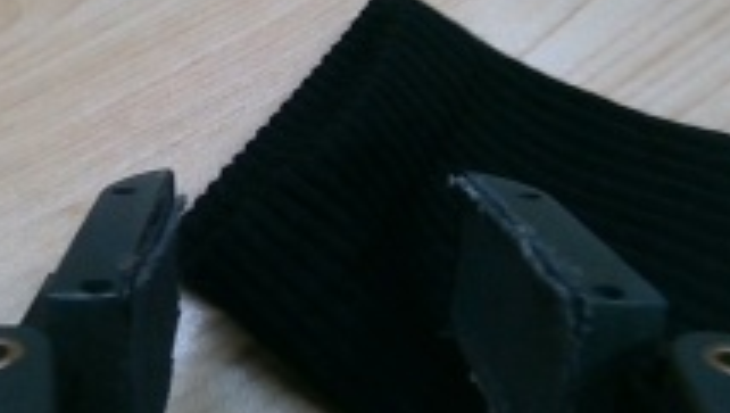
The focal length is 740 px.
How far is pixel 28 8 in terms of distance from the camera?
15.3 centimetres

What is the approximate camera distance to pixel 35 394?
59 mm

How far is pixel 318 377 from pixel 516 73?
0.064m

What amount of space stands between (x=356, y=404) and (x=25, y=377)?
0.051 meters

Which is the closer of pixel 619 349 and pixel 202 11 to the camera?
pixel 619 349

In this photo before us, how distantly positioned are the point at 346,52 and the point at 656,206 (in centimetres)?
5.5

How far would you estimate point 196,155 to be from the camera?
0.456 feet

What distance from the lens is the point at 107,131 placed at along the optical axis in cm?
13.9

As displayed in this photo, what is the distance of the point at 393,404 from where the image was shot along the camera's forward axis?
9.8 cm

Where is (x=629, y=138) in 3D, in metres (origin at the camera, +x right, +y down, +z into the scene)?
(0.040, -0.011, 0.123)

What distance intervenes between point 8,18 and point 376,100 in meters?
0.090

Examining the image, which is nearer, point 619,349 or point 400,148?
point 619,349

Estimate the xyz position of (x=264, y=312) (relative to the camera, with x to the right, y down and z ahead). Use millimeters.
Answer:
(-14, 14, 100)

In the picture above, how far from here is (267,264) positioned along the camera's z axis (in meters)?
0.100

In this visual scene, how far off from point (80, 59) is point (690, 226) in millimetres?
115

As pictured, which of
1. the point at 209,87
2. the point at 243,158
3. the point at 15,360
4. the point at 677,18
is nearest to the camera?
the point at 15,360

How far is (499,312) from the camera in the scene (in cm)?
8.7

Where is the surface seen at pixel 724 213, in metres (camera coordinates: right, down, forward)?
(0.049, 0.001, 0.112)

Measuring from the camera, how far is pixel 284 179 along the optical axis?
10.4 cm

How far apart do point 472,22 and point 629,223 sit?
0.227 feet

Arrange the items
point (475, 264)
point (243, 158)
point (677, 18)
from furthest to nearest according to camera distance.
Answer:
1. point (677, 18)
2. point (243, 158)
3. point (475, 264)

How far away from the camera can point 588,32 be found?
0.544ft

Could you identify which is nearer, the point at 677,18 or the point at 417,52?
the point at 417,52
